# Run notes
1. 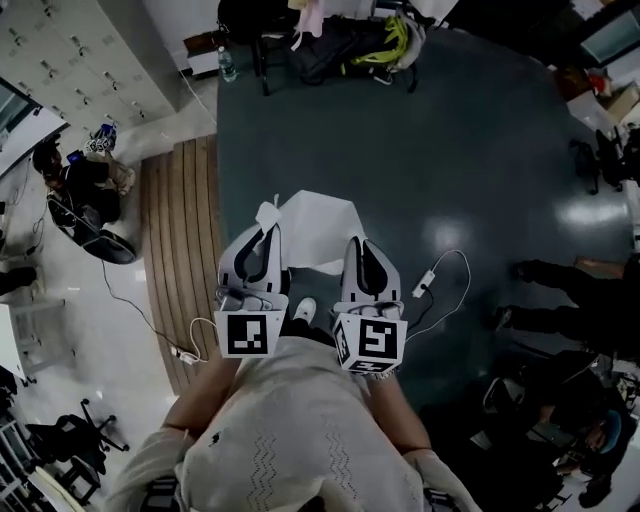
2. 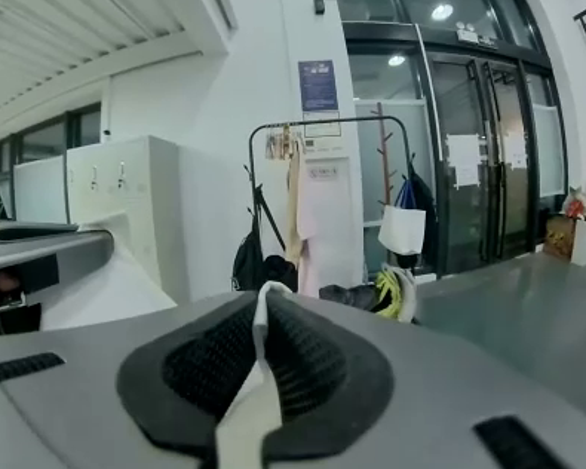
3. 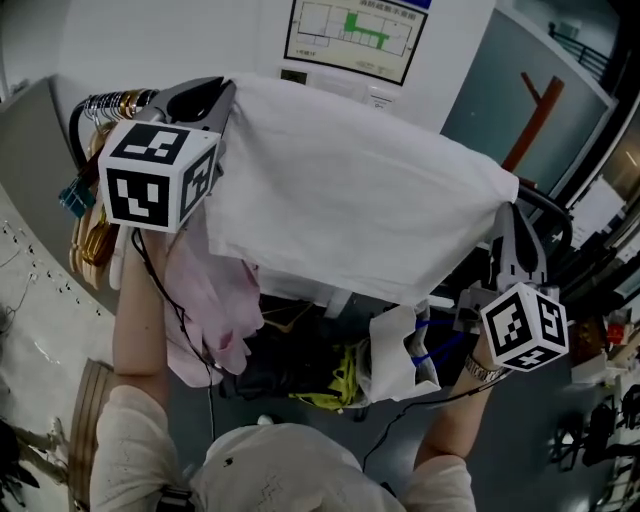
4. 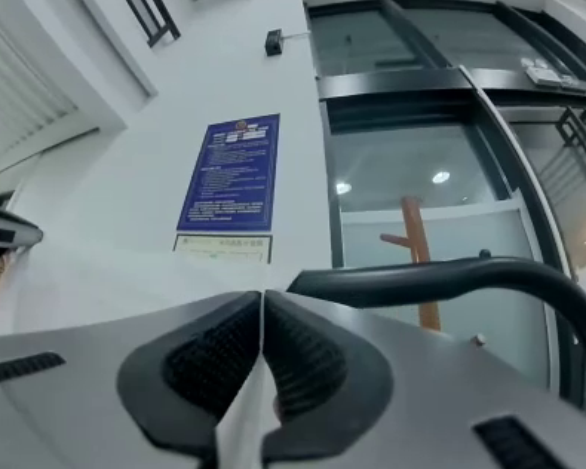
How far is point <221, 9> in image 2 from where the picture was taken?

It's about 1.19m away.

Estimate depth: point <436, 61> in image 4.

That's 1.23m.

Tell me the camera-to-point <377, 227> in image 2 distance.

Its depth is about 2.23m.

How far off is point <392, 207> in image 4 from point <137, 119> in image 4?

Around 1.43m, point to point.

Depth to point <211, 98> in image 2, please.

Roughly 1.62m.

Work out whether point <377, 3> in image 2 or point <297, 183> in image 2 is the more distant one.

It's point <377, 3> in image 2.

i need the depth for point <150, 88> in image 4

1.00m or so.

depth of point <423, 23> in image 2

Roughly 1.73m.

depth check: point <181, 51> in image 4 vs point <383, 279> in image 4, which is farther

That would be point <181, 51> in image 4.

